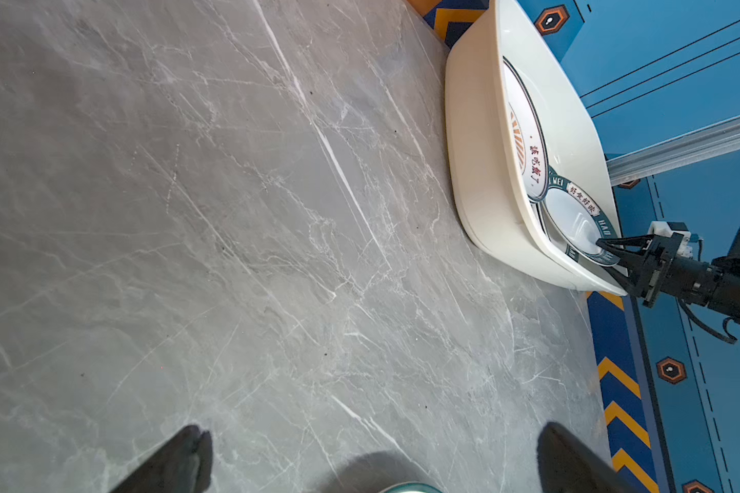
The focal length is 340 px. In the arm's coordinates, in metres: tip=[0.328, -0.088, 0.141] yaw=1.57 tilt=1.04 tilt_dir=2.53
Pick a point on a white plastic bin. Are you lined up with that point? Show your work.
White plastic bin: at (474, 169)
Where the gripper would land, going straight down: (197, 411)
Error right in the picture ≈ 0.236 m
Error up in the picture ≈ 0.210 m
Picture right, in the arm's axes = (cos(yaw), sin(yaw)) = (cos(1.57), sin(1.57)) = (0.001, 1.000)
Picture up, in the arm's axes = (-sin(yaw), cos(yaw)) = (-1.000, 0.001)
Move = error right · picture right + error up · picture up = 0.236 · (0.001, 1.000) + 0.210 · (-1.000, 0.001) = (-0.210, 0.236) m
New position = tip + move = (0.328, -0.088) + (-0.210, 0.236) = (0.118, 0.148) m
Distance to move = √((-0.210)² + 0.236²) = 0.316 m
Lined up (within 0.02 m)? 0.316 ≥ 0.02, so no
